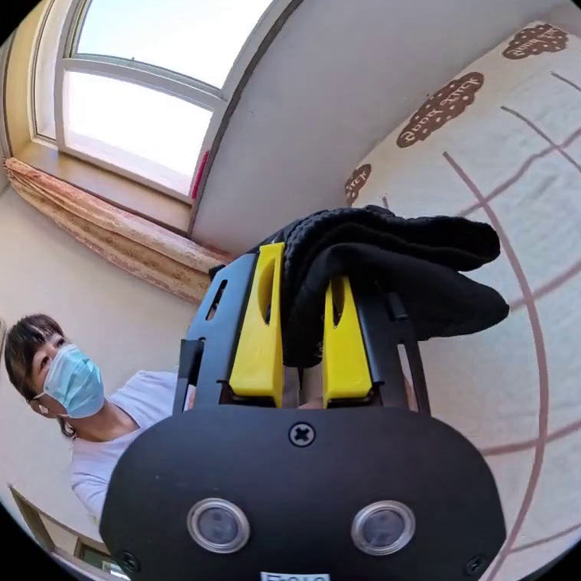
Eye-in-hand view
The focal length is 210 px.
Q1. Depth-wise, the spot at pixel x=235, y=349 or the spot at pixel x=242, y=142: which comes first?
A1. the spot at pixel x=235, y=349

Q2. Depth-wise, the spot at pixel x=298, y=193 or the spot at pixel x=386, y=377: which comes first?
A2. the spot at pixel x=386, y=377

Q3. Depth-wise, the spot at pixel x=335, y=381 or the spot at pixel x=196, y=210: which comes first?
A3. the spot at pixel x=335, y=381

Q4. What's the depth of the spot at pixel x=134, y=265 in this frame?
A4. about 1.223 meters

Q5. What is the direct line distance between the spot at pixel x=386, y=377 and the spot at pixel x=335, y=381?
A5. about 0.017 meters

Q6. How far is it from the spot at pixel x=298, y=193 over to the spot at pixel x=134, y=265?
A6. about 1.163 meters

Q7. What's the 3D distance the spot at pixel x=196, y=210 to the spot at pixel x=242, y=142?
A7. about 0.532 meters

